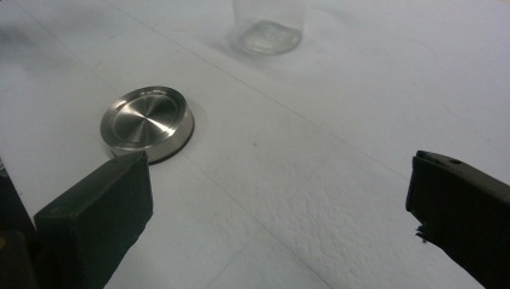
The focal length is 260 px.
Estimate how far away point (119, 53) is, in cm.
30.2
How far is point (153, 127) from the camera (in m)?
0.205
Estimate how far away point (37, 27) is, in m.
0.350
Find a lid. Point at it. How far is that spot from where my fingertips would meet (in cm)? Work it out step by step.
Where the fingertips would meet: pixel (275, 164), depth ≈ 11.2 cm
Lid: pixel (147, 122), depth ≈ 20.9 cm
Forward = object depth - fingertip depth = 20.9 - 11.2 = 9.7 cm
Right of the fingertips ≈ -9.5 cm
Down from the fingertips ≈ -2.7 cm
Distance = sqrt(forward^2 + right^2 + down^2) = sqrt(9.7^2 + (-9.5)^2 + (-2.7)^2) = 13.8 cm
